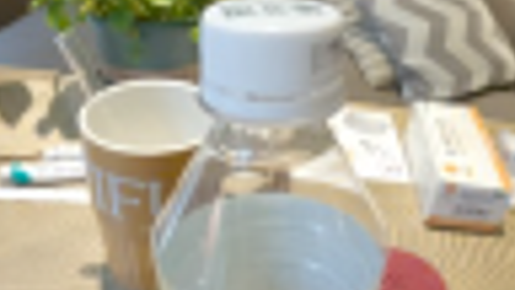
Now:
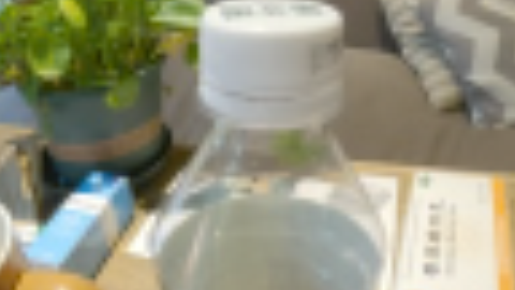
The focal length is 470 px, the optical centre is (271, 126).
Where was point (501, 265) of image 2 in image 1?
[492, 152]
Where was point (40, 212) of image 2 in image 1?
hidden
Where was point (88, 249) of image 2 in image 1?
hidden
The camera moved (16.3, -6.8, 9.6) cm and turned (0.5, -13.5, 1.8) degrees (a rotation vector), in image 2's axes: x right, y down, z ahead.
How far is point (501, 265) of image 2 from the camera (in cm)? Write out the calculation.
In image 1: (492, 152)
Lens distortion: too large to triangulate
Depth ≈ 26.3 cm
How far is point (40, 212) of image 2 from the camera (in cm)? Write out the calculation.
In image 1: hidden, so can't triangulate
Depth ≈ 39.9 cm
